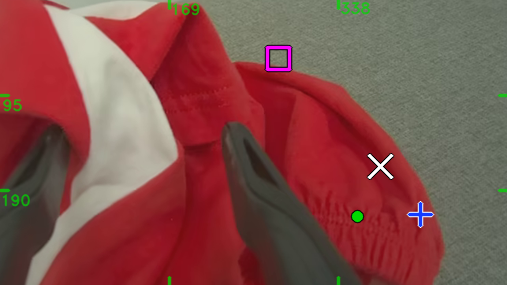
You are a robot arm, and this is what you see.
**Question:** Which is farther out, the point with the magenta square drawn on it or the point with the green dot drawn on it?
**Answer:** The point with the magenta square drawn on it.

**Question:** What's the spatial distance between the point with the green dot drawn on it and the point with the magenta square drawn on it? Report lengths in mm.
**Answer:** Roughly 148 mm.

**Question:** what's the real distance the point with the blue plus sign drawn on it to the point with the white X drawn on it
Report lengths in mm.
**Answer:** Roughly 20 mm.

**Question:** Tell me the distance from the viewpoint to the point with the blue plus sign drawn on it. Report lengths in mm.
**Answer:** Roughly 152 mm.

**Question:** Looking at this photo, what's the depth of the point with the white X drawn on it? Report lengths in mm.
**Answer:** Roughly 161 mm.

